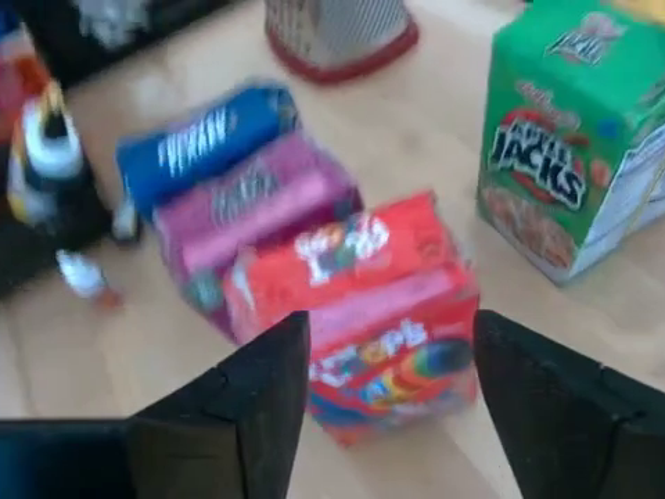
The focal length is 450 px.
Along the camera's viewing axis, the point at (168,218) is seventeen centimetres out.
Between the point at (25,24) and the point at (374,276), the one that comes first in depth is the point at (374,276).
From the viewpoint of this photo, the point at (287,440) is eight centimetres away.
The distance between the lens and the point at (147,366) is twenty-eight centimetres.
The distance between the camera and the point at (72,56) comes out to forty-six centimetres.
